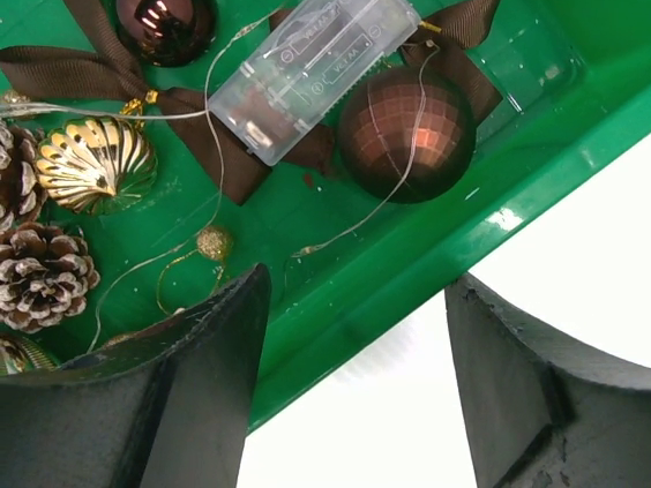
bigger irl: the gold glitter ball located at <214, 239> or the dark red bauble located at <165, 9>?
The dark red bauble.

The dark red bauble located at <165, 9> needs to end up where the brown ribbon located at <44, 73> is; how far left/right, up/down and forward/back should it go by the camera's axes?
Left by 5.5 centimeters, down by 1.8 centimeters, forward by 1.5 centimeters.

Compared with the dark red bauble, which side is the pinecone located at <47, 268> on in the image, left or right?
Left.

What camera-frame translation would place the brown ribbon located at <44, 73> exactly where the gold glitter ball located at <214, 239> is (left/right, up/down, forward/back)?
Right by 6.4 centimeters, down by 6.6 centimeters, forward by 0.8 centimeters.

